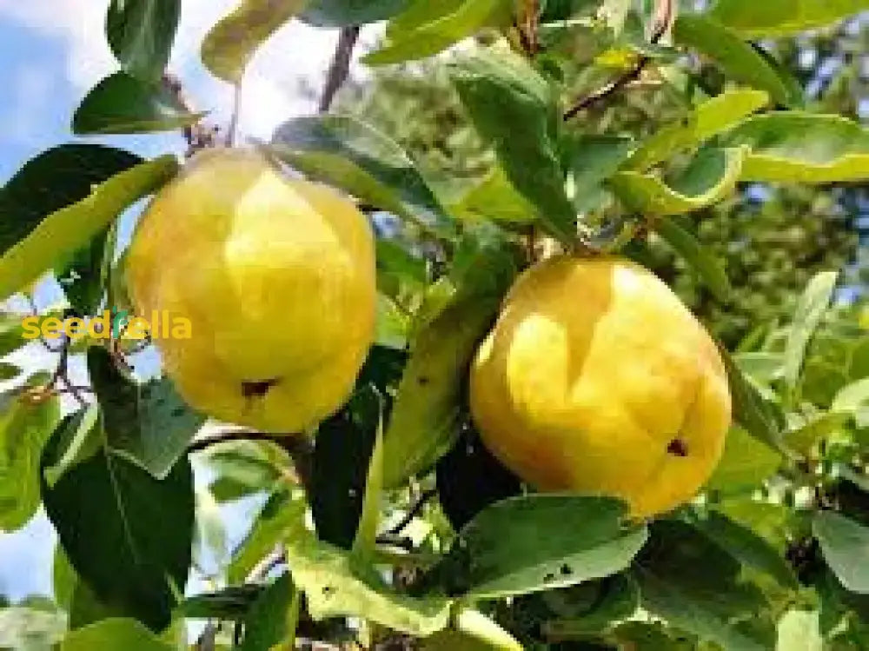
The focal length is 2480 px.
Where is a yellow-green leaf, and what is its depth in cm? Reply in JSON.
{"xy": [686, 188], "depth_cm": 83.2}
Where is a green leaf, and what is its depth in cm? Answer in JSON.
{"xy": [444, 364], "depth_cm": 81.7}
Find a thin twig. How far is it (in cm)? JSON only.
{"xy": [339, 66], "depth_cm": 88.6}
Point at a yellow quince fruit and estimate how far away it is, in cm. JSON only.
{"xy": [256, 290], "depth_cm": 71.8}
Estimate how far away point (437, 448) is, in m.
0.83
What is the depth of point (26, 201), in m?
0.81
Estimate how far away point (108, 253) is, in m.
0.84
